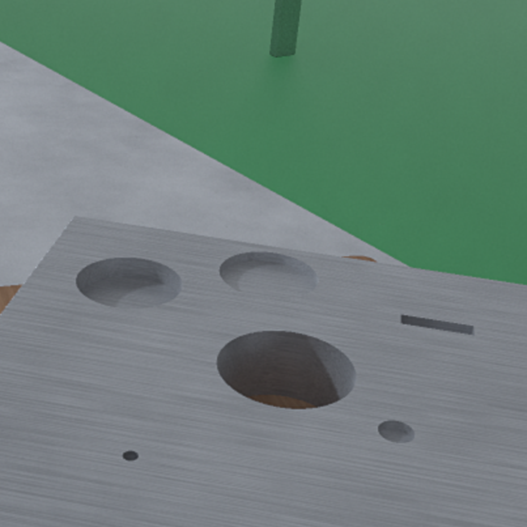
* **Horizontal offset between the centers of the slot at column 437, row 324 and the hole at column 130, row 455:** 14.3 cm
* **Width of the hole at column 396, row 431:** 1.2 cm
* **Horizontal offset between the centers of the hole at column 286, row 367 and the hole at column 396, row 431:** 4.7 cm
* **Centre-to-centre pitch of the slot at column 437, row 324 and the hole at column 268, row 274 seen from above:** 7.1 cm
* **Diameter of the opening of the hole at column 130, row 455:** 0.5 cm
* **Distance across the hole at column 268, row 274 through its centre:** 4.1 cm
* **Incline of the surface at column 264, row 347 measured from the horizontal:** 90 degrees
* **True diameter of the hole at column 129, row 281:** 4.2 cm
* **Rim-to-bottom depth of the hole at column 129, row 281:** 0.9 cm
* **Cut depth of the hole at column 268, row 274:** 0.4 cm
